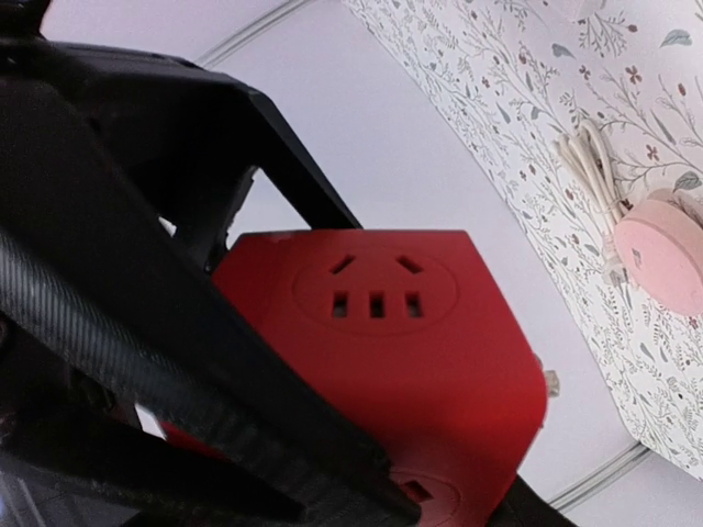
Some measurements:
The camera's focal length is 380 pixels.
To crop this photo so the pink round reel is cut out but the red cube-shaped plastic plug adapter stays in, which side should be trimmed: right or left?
right
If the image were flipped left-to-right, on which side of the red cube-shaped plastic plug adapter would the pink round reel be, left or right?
left
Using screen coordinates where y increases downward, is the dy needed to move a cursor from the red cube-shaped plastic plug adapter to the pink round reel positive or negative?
negative
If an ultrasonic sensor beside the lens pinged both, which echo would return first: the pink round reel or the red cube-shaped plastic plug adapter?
the red cube-shaped plastic plug adapter
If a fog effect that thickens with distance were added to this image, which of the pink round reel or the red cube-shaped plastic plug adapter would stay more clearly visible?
the red cube-shaped plastic plug adapter
